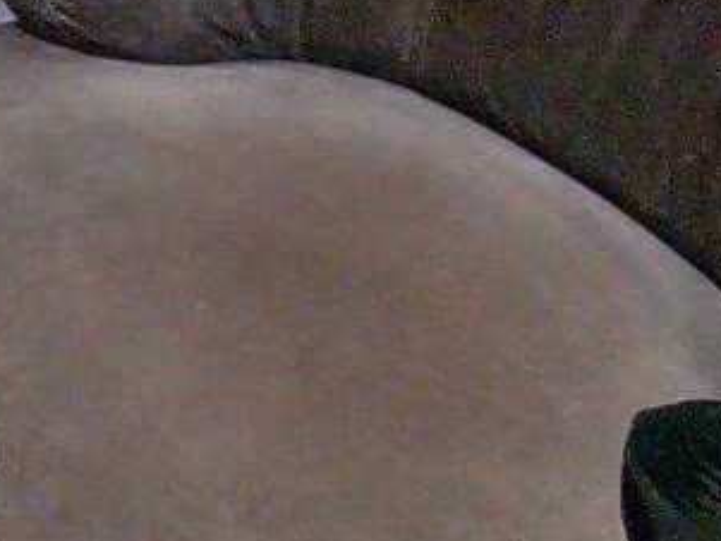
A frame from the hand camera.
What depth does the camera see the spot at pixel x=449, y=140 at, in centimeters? ~67.3 cm
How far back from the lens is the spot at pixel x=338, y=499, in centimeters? ~42.6 cm
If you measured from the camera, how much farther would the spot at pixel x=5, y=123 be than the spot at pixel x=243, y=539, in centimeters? ~17.5 cm
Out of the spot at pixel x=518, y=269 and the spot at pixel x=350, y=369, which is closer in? The spot at pixel x=350, y=369
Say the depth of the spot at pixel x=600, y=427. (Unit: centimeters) ~50.0 cm
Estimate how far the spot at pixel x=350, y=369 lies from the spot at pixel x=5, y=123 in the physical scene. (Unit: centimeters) ~27.3 cm
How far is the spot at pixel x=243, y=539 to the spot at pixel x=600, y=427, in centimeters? ~19.8 cm
